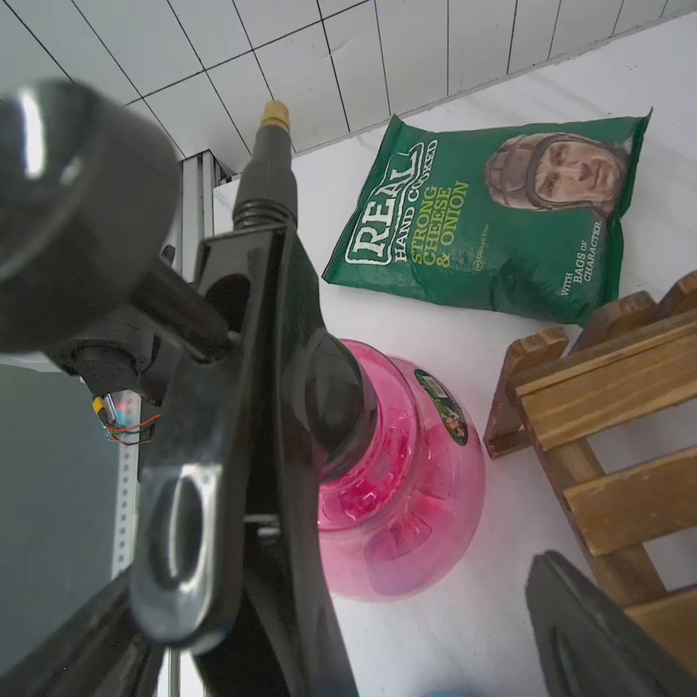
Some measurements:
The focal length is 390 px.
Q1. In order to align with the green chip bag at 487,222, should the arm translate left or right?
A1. right

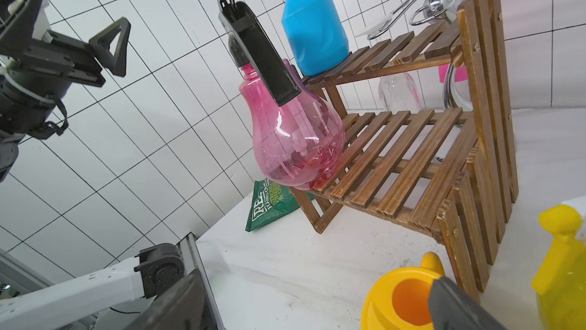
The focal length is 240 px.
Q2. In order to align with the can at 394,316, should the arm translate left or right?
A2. right

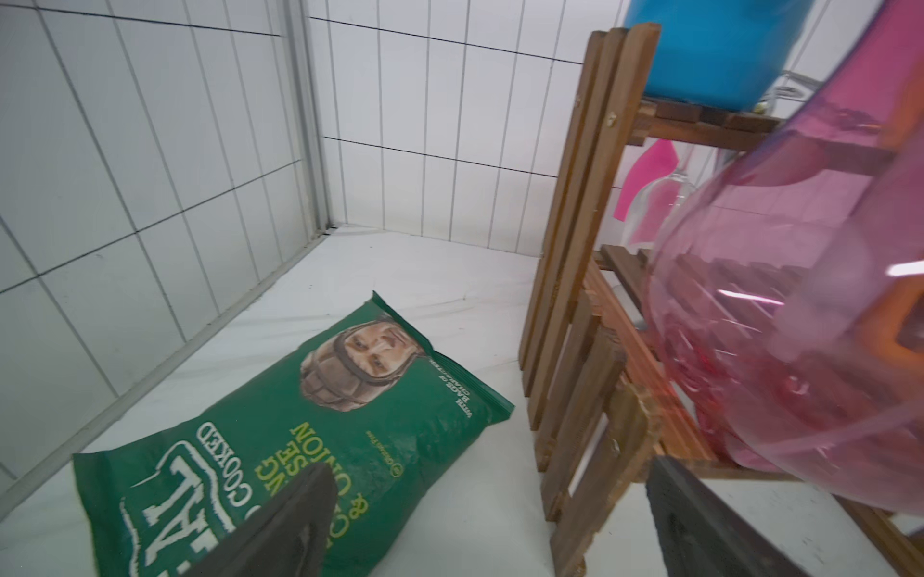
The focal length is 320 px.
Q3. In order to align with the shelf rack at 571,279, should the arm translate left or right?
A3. right

